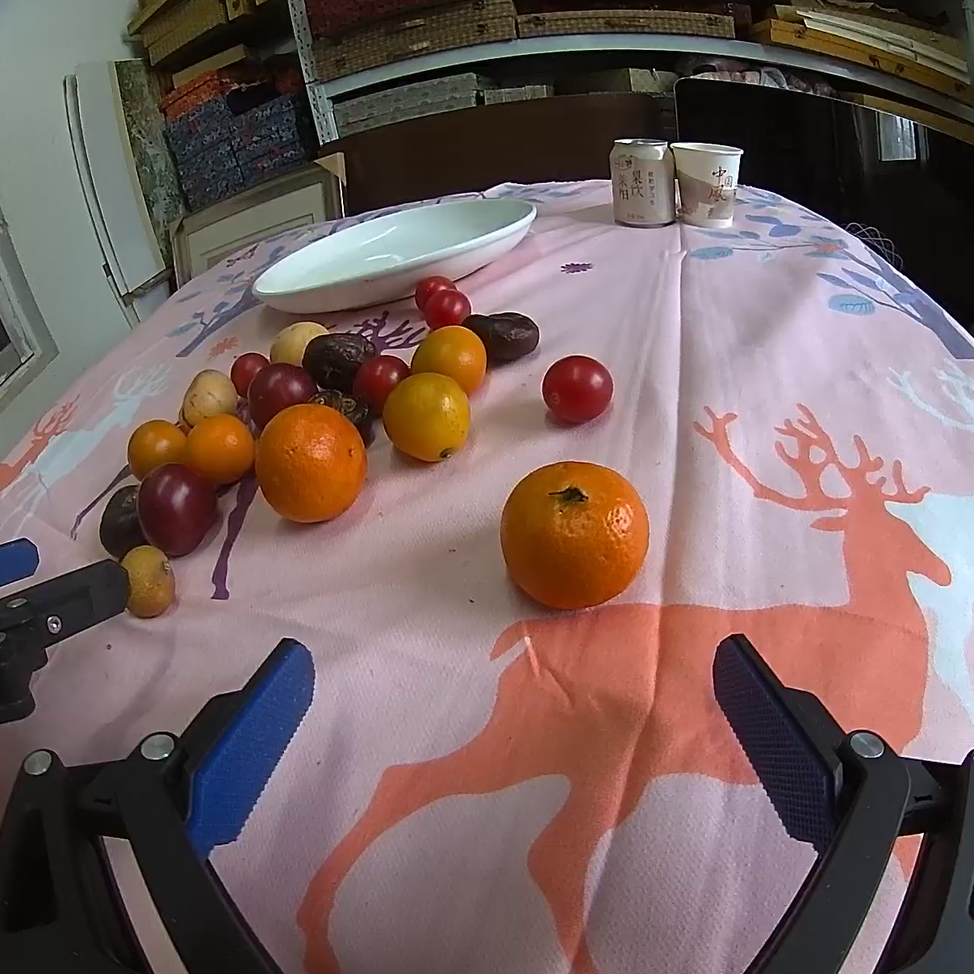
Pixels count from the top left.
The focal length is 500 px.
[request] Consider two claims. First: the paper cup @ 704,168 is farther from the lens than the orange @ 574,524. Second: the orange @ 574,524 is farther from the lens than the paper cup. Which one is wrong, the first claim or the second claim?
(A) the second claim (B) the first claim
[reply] A
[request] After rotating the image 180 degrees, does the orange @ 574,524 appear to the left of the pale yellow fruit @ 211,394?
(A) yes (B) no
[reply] A
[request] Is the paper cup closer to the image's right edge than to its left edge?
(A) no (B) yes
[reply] B
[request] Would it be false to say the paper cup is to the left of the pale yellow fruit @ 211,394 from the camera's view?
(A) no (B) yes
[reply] B
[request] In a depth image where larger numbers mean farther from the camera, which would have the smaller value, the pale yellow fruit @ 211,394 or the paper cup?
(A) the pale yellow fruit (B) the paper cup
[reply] A
